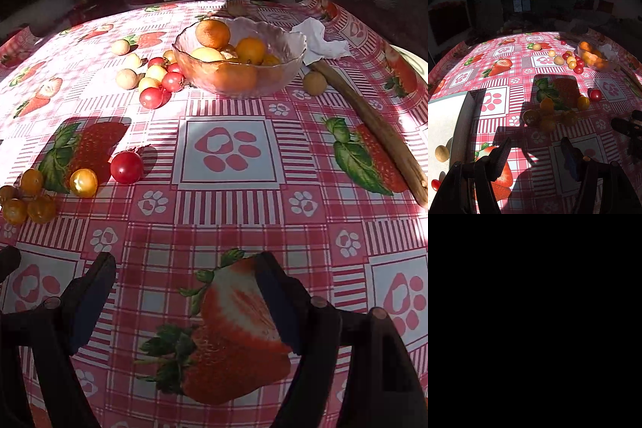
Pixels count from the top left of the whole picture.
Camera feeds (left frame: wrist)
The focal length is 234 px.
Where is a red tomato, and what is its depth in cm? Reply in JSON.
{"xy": [127, 167], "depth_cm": 14.7}
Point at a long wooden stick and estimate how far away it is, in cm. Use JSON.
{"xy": [376, 131], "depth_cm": 15.1}
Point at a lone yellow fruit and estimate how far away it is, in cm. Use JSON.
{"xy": [314, 83], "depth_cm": 17.7}
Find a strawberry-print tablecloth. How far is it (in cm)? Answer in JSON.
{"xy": [266, 210], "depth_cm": 13.7}
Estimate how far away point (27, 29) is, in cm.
43.5
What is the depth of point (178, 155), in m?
0.17
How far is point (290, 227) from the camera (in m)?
0.13
